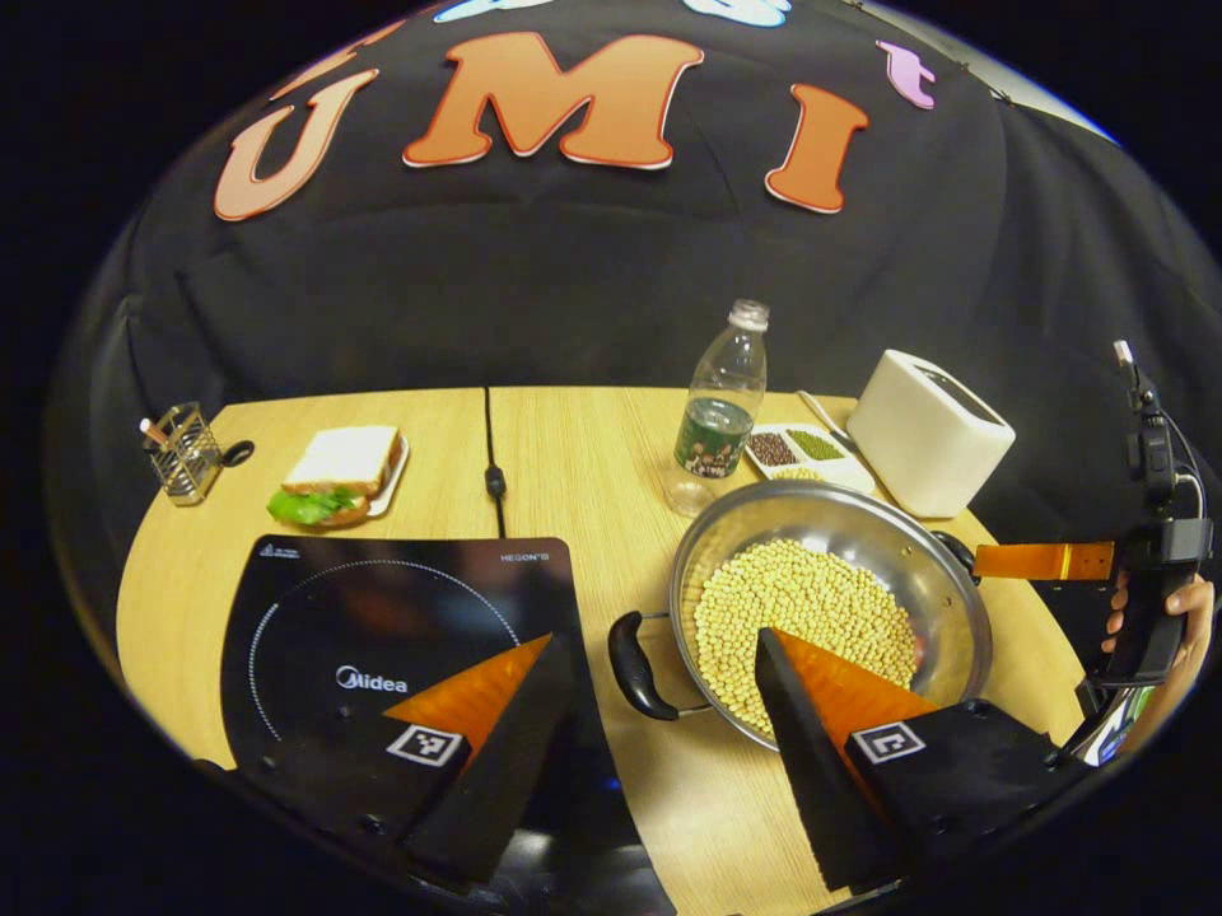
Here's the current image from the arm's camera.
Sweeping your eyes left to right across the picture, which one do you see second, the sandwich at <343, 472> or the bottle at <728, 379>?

the bottle

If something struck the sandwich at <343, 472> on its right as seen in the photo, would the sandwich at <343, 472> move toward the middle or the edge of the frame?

the edge

